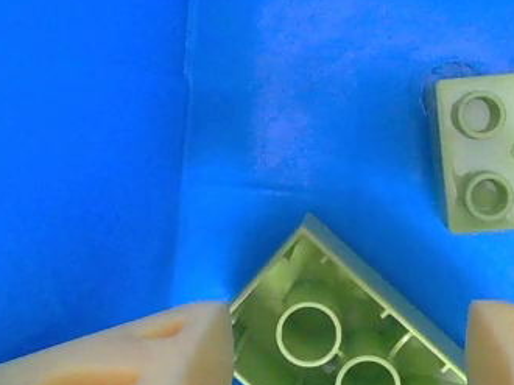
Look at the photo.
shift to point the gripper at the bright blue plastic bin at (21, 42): left: 0.041 m; up: 0.046 m
